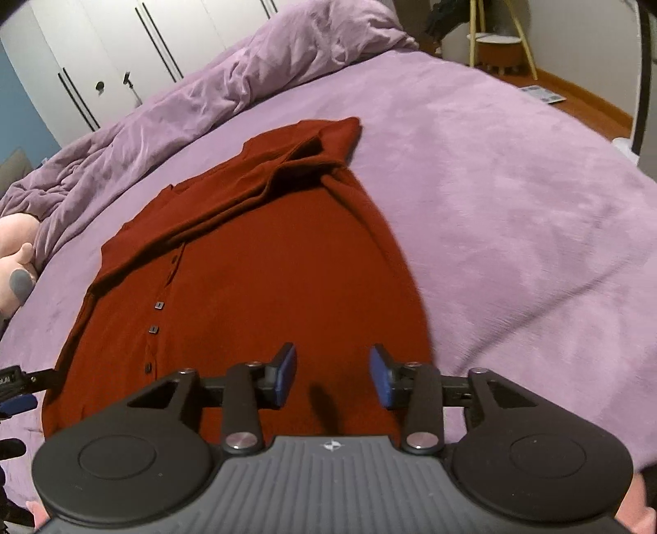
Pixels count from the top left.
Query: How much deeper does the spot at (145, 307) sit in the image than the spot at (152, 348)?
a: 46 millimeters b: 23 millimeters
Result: a: 46 millimeters
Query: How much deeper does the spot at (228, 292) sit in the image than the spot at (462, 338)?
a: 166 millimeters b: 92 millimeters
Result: b: 92 millimeters
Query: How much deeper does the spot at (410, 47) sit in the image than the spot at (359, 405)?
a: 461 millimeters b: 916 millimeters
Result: a: 461 millimeters
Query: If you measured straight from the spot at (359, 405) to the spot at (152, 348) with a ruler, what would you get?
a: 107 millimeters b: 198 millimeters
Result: b: 198 millimeters
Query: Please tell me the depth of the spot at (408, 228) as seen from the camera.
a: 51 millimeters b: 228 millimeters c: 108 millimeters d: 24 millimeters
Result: b: 228 millimeters
